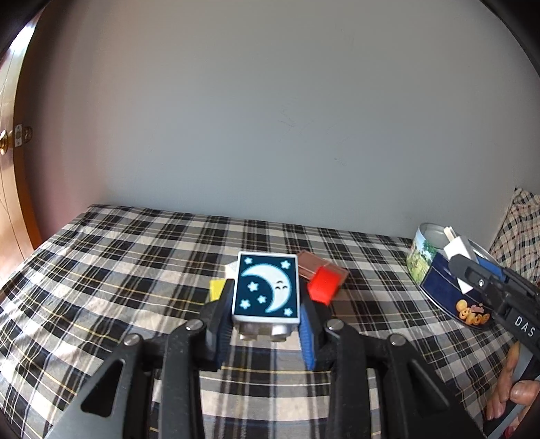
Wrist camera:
How far is point (324, 163) away from point (244, 213) (centimetres)? Return JSON. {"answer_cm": 18.1}
nearer the camera? point (267, 66) or point (381, 306)
Return JSON. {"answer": "point (381, 306)"}
How far off is point (324, 163) from whoever took this picture (centimetres)? Return JSON. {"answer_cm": 38.4}
What's the distance from my viewpoint to point (244, 213) (centimetres)? Return JSON. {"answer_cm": 40.9}
